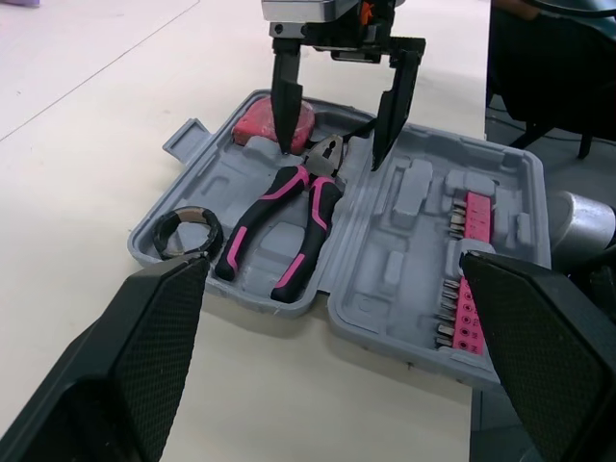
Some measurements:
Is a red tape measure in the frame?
Yes.
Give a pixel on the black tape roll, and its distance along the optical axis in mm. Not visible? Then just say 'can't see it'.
183,232, 245 mm
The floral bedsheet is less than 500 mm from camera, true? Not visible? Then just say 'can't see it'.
can't see it
